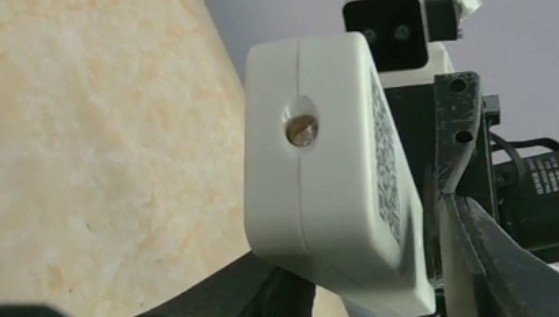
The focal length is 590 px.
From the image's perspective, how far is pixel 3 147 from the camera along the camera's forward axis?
0.50 m

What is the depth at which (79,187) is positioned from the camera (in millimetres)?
552

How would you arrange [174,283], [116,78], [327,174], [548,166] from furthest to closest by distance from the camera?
1. [116,78]
2. [174,283]
3. [548,166]
4. [327,174]

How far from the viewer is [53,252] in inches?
19.80

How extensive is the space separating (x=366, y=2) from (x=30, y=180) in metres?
0.34

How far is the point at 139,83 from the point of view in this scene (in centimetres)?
68.0

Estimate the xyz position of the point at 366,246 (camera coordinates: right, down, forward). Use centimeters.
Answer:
(1.3, 1.3, 8.8)

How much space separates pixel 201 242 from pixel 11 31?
0.894 ft

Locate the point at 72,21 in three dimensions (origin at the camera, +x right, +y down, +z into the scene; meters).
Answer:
(-0.203, -0.139, 0.629)

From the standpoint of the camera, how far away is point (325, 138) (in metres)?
0.09

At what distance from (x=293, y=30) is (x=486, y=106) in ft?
2.14

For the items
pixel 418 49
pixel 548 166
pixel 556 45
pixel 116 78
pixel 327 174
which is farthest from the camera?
pixel 556 45

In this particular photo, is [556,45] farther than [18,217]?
Yes

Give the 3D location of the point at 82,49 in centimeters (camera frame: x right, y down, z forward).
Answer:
(-19.2, -10.9, 62.2)

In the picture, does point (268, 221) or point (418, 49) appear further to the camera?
point (418, 49)

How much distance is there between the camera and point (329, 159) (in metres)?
0.09

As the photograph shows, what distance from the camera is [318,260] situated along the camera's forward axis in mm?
94

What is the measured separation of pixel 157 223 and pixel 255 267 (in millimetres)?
524

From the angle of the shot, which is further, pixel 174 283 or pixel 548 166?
pixel 174 283

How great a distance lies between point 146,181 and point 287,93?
0.55 m

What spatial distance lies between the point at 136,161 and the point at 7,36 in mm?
160

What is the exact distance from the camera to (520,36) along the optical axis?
76.3 centimetres

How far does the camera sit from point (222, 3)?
3.061 ft
